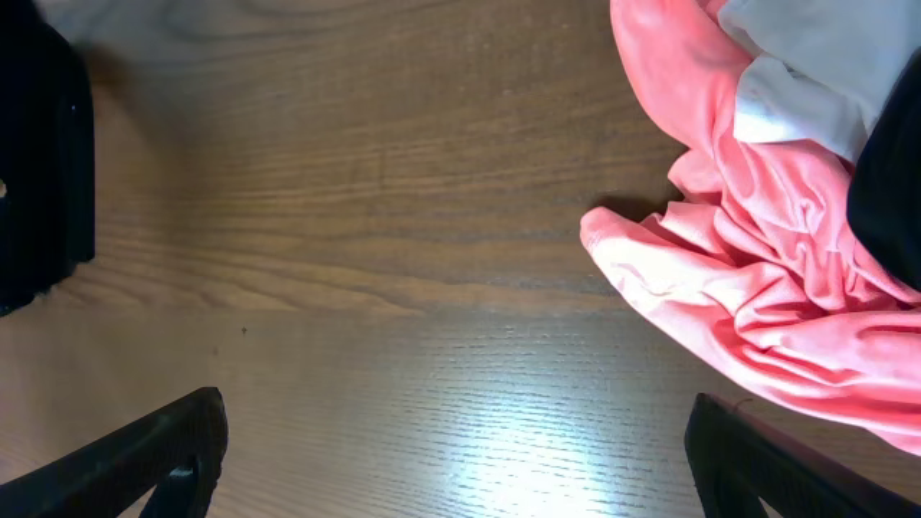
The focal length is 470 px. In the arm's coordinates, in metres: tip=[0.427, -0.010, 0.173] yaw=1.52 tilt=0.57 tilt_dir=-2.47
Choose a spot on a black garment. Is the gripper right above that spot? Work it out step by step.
Black garment: at (884, 194)
Going straight down, the gripper lands at: (584, 316)
Offset right in the image ≈ 0.114 m
Offset up in the image ≈ 0.058 m
Image right, in the arm's axes = (cos(yaw), sin(yaw)) = (cos(1.52), sin(1.52)) = (0.051, 0.999)
Image up, in the arm's axes = (-sin(yaw), cos(yaw)) = (-0.999, 0.051)
Move = offset right · image right + offset up · image up = 0.114 · (0.051, 0.999) + 0.058 · (-0.999, 0.051) = (-0.052, 0.117) m
Goal = tip + move = (0.427, -0.010) + (-0.052, 0.117) = (0.375, 0.107) m
Distance to move = √((-0.052)² + 0.117²) = 0.128 m
Lined up (within 0.02 m)? 0.128 ≥ 0.02, so no
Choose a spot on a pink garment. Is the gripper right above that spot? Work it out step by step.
Pink garment: at (746, 271)
Going straight down, the gripper lands at: (584, 316)
Offset right in the image ≈ 0.075 m
Offset up in the image ≈ 0.028 m
Image right, in the arm's axes = (cos(yaw), sin(yaw)) = (cos(1.52), sin(1.52)) = (0.051, 0.999)
Image up, in the arm's axes = (-sin(yaw), cos(yaw)) = (-0.999, 0.051)
Move = offset right · image right + offset up · image up = 0.075 · (0.051, 0.999) + 0.028 · (-0.999, 0.051) = (-0.024, 0.076) m
Goal = tip + move = (0.427, -0.010) + (-0.024, 0.076) = (0.403, 0.066) m
Distance to move = √((-0.024)² + 0.076²) = 0.080 m
Lined up (within 0.02 m)? 0.080 ≥ 0.02, so no
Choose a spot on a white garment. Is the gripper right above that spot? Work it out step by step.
White garment: at (832, 48)
Going straight down, the gripper lands at: (584, 316)
Offset right in the image ≈ 0.100 m
Offset up in the image ≈ 0.116 m
Image right, in the arm's axes = (cos(yaw), sin(yaw)) = (cos(1.52), sin(1.52)) = (0.051, 0.999)
Image up, in the arm's axes = (-sin(yaw), cos(yaw)) = (-0.999, 0.051)
Move = offset right · image right + offset up · image up = 0.100 · (0.051, 0.999) + 0.116 · (-0.999, 0.051) = (-0.111, 0.106) m
Goal = tip + move = (0.427, -0.010) + (-0.111, 0.106) = (0.316, 0.096) m
Distance to move = √((-0.111)² + 0.106²) = 0.153 m
Lined up (within 0.02 m)? 0.153 ≥ 0.02, so no
